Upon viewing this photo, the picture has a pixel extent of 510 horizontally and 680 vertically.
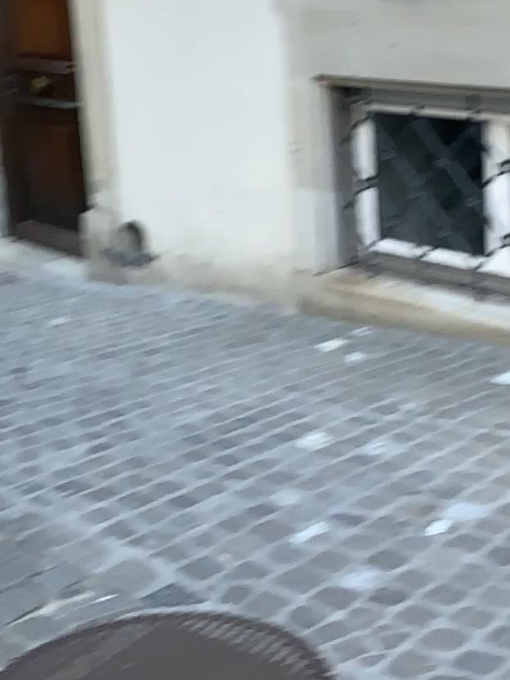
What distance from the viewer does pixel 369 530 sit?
3401mm

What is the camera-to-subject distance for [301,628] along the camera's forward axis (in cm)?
298

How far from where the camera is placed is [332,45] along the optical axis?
4.87m

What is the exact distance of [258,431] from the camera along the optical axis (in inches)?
165

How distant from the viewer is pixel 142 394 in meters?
4.68
